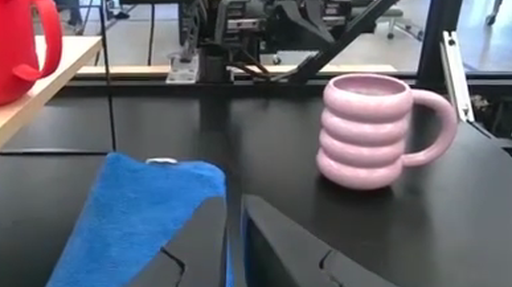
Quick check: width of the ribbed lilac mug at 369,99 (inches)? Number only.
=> 5.4
